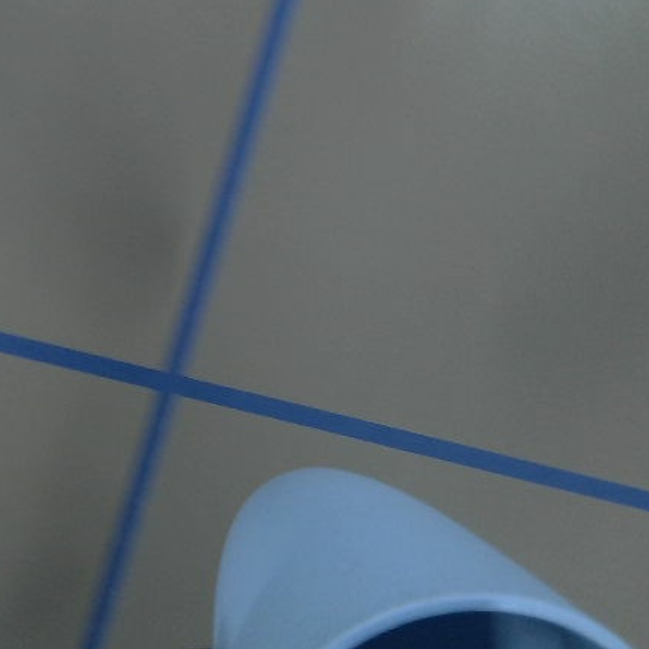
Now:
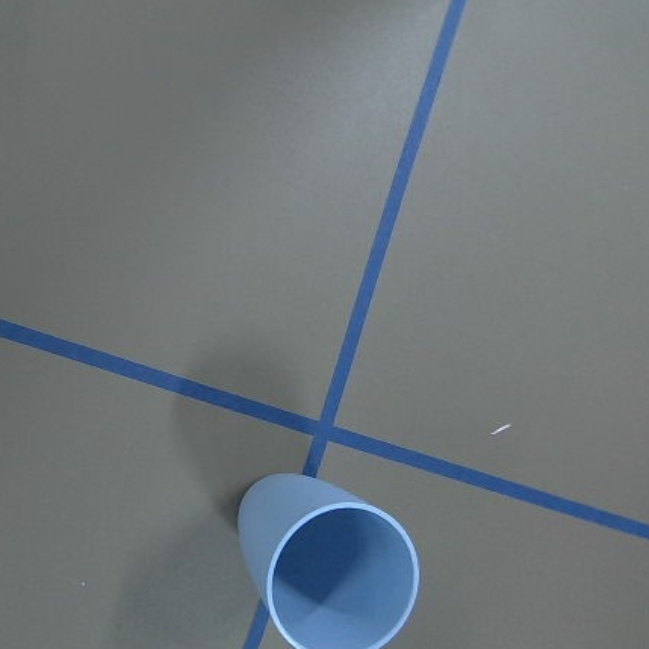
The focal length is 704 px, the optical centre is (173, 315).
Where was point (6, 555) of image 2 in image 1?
out of view
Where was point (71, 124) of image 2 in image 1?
[610, 229]
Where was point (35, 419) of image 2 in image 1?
[576, 573]
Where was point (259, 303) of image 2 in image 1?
out of view
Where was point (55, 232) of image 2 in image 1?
[593, 357]
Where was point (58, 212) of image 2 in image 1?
[596, 334]
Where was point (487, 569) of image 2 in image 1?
out of view
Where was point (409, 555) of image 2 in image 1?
out of view
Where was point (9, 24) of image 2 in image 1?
[535, 119]
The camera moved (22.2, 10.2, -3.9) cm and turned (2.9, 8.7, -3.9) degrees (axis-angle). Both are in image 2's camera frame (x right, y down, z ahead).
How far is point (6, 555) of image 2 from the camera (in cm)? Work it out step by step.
Same point in image 1: out of view, so can't triangulate
Depth by eye ≈ 41.8 cm
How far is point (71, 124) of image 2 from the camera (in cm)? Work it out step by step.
Same point in image 1: (610, 229)
Lens distortion: small
With the camera's turn undone = (610, 229) rotated by (-2.9, -8.7, 3.9) degrees = (476, 294)
Shift in x = 476 - 71 = 405 px
Pixels from centre = 476 - 173 = 303 px
Depth = (focal length · move right - pixels from centre · move ahead) / shift = (704 · 22.2 - 303 · (-3.9)) / 405 = (15628.8 - (-1181.7)) / 405 = 16810.5 / 405 = 41.5 cm
